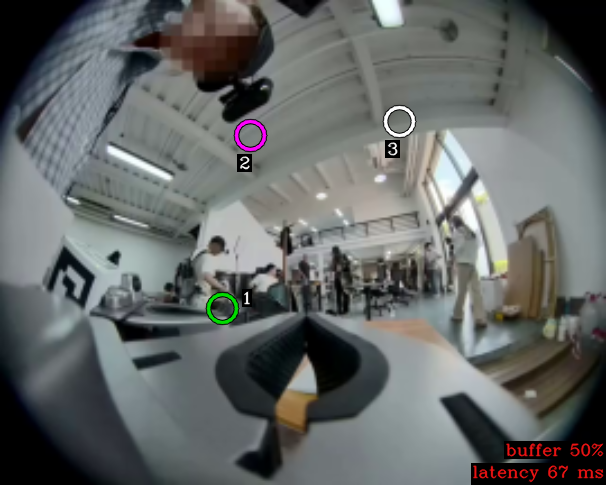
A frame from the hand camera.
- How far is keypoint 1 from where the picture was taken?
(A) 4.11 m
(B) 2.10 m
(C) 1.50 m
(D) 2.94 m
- C
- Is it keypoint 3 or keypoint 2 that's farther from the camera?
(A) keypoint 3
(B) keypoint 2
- B
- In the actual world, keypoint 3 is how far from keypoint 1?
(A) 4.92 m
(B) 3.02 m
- B
